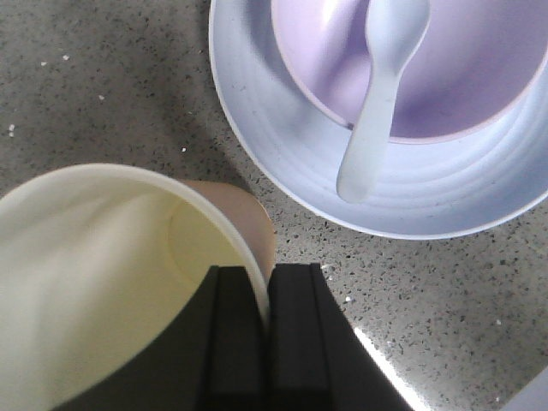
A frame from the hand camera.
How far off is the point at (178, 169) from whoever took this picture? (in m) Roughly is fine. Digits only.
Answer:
0.26
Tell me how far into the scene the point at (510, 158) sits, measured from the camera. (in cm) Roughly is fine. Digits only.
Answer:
24
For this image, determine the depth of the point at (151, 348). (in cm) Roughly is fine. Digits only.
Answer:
8
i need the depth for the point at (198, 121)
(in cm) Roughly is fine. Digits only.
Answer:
26
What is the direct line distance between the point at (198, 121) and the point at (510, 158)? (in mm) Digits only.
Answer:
184
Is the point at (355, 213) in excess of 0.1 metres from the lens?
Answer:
yes
